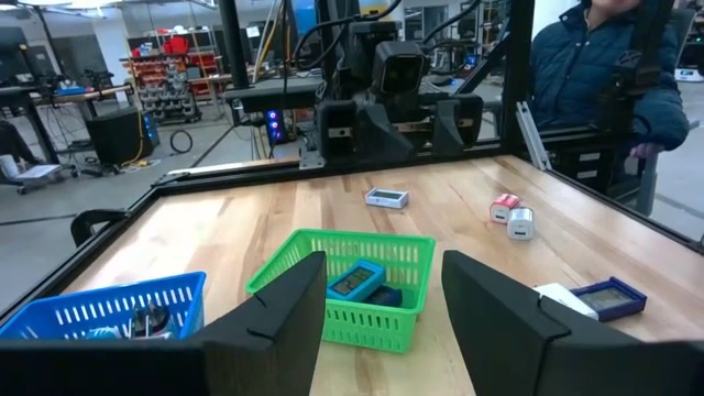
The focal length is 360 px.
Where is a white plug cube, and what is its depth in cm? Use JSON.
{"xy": [521, 223], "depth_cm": 43.0}
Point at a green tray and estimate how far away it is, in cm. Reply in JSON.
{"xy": [363, 325], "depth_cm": 28.1}
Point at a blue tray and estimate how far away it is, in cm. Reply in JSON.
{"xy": [57, 318], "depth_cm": 31.4}
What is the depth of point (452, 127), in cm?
35.2
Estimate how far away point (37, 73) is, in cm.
339.6
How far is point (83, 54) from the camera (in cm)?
401.7
